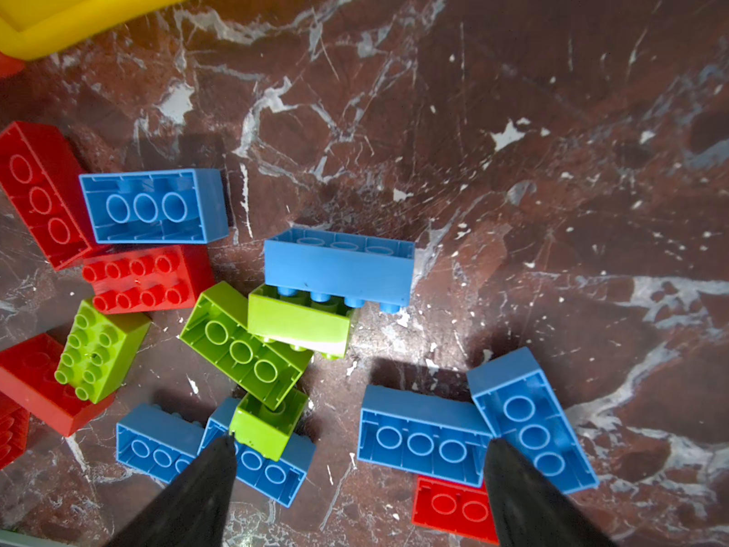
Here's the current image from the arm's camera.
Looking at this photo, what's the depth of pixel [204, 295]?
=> 15.3 centimeters.
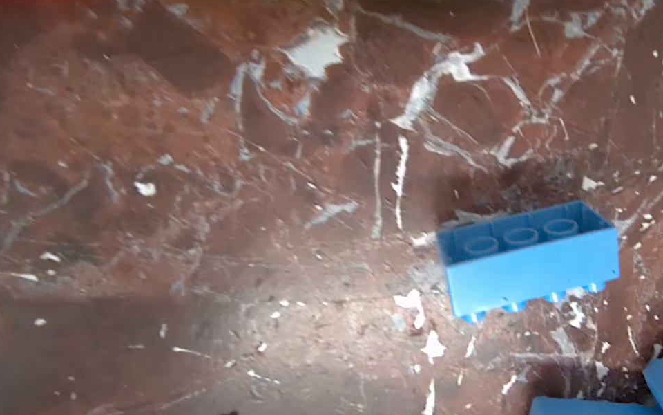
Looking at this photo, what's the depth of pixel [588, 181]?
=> 17.4 centimeters.
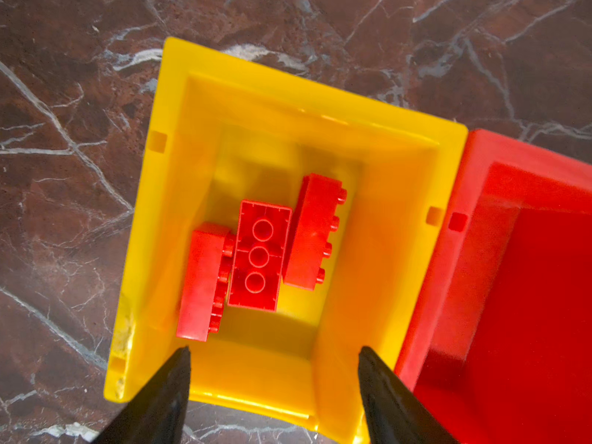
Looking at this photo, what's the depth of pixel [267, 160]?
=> 16.9 centimeters.
